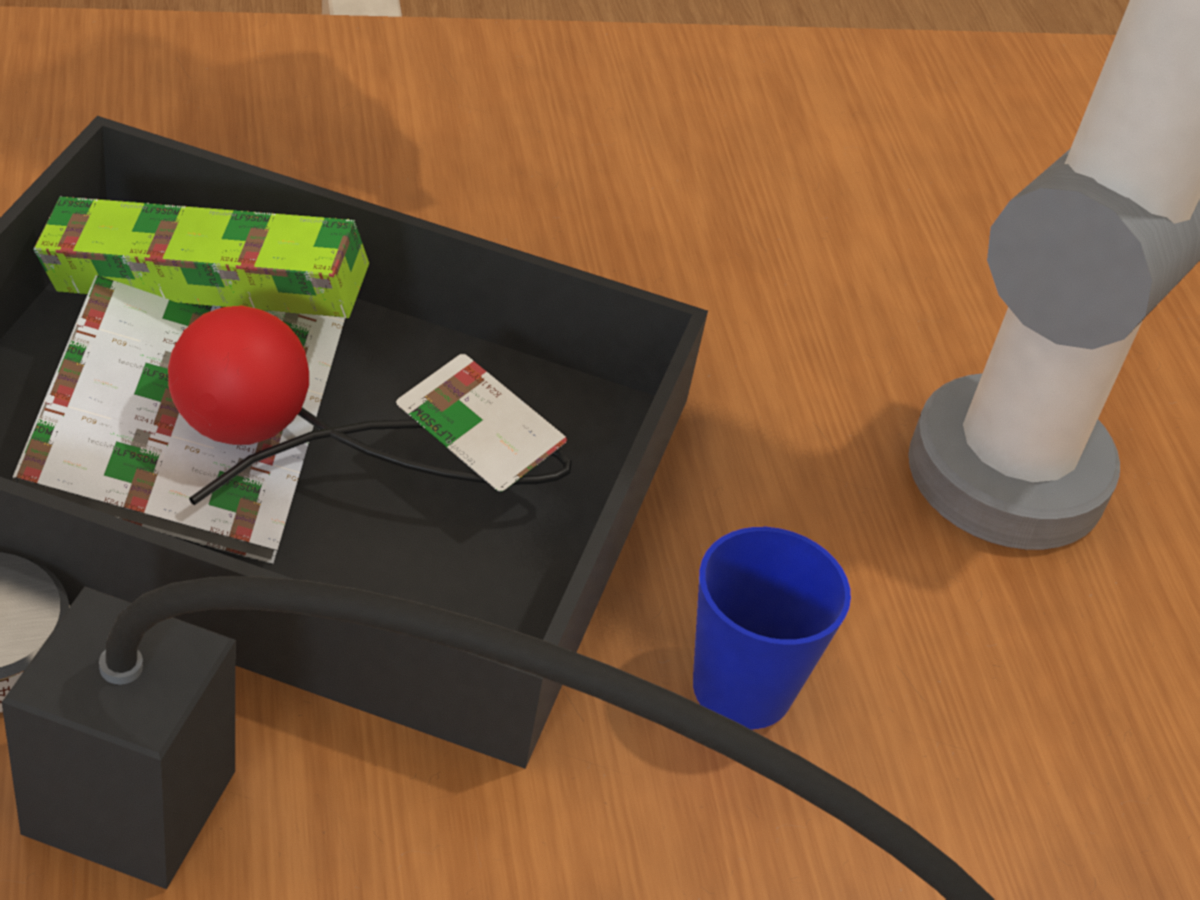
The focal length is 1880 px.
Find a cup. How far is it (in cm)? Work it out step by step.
Position in the image: (769, 603)
Endpoints: (698, 593), (821, 654)
Apparent span = √((821 − 698)² + (654 − 593)²) = 137 px
Real span ≈ 6.9 cm
Depth = focal length × real span ÷ apparent span = 1880 × 6.9 ÷ 137 = 94.7 cm
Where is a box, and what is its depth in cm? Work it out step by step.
Position in the image: (206, 255)
Endpoints: (38, 240), (365, 270)
Apparent span = √((365 − 38)² + (270 − 240)²) = 328 px
Real span ≈ 19.0 cm
Depth = focal length × real span ÷ apparent span = 1880 × 19.0 ÷ 328 = 108.9 cm
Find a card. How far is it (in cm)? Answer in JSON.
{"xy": [481, 422], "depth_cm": 106.0}
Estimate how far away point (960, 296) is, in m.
1.28
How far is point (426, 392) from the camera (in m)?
1.07
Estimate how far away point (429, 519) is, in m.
1.06
